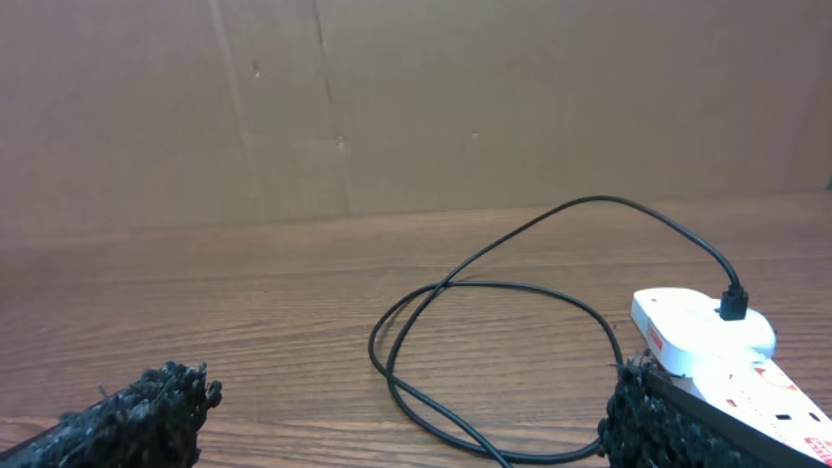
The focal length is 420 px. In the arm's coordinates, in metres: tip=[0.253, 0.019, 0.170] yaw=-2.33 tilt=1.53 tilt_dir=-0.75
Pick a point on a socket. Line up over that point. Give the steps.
Socket: at (703, 324)
Spot straight below the gripper: below the image
Offset right in the image ≈ 0.182 m
Offset up in the image ≈ 0.155 m
Image right, in the arm's axes = (cos(yaw), sin(yaw)) = (cos(-2.33), sin(-2.33)) = (-0.688, -0.725)
Image up, in the arm's axes = (-sin(yaw), cos(yaw)) = (0.725, -0.688)
Move = offset right · image right + offset up · image up = 0.182 · (-0.688, -0.725) + 0.155 · (0.725, -0.688) = (-0.013, -0.239) m
New position = tip + move = (0.253, 0.019) + (-0.013, -0.239) = (0.240, -0.220) m
Length of the move = √((-0.013)² + (-0.239)²) = 0.239 m
Lined up before the move (within 0.02 m)? 0.239 ≥ 0.02, so no
